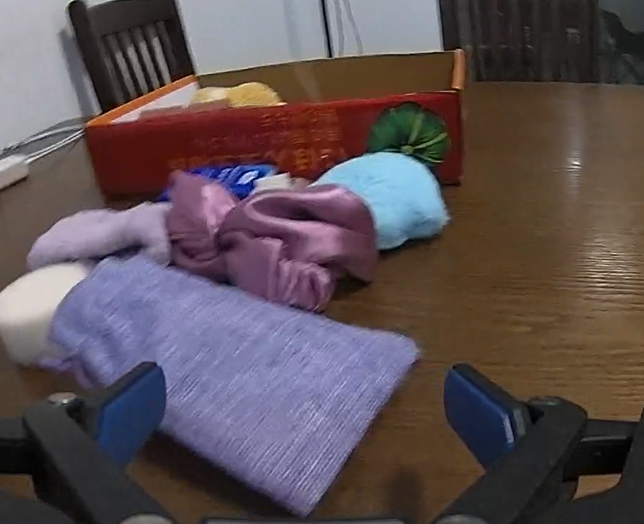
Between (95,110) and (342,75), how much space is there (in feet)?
2.341

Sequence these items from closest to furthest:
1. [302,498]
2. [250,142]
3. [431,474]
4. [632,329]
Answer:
[302,498]
[431,474]
[632,329]
[250,142]

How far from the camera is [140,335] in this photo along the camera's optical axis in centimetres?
20.5

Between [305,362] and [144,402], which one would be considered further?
[305,362]

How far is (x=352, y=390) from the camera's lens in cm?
18.5

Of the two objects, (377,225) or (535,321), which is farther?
(377,225)

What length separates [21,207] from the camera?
1.657ft

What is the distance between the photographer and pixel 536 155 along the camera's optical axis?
0.426m

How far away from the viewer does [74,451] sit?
74 millimetres

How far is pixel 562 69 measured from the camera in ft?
4.082

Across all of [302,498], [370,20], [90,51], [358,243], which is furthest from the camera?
[370,20]

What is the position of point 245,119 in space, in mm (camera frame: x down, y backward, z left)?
(-109, -400, 58)

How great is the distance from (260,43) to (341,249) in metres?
1.758

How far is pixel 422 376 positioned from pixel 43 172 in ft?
1.942

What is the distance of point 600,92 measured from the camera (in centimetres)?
60.4

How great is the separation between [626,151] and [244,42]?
1.539 m

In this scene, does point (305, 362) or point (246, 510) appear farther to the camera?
point (305, 362)

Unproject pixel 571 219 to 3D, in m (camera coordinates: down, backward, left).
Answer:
(-0.026, -0.319, -0.160)

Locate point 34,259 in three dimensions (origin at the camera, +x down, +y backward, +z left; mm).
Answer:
(-1, -304, 180)

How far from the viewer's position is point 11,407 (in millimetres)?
226

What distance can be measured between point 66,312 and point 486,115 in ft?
1.574

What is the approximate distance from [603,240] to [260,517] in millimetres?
246

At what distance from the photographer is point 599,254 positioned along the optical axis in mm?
278
